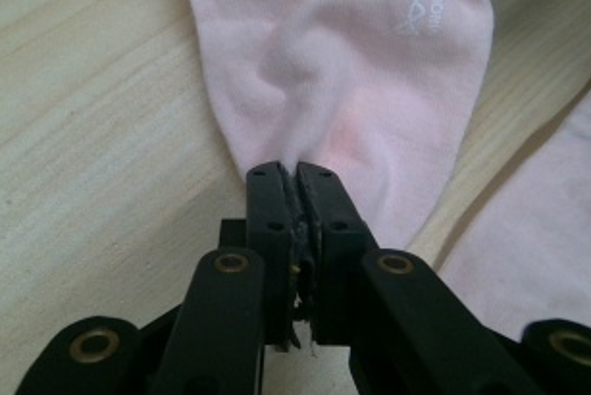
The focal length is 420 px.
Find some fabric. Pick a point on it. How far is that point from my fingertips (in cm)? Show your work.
Where the fingertips would meet: pixel (287, 205), depth ~ 11.4 cm
Fabric: pixel (343, 29), depth ~ 10.7 cm
Ahead = object depth - fingertip depth = 10.7 - 11.4 = -0.7 cm
Right of the fingertips ~ 1.4 cm
Down from the fingertips ~ -4.5 cm
Total distance = sqrt(ahead**2 + right**2 + down**2) = sqrt((-0.7)**2 + 1.4**2 + (-4.5)**2) = 4.8 cm
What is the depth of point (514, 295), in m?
0.117
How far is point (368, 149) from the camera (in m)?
0.102
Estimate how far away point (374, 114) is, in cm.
10.7
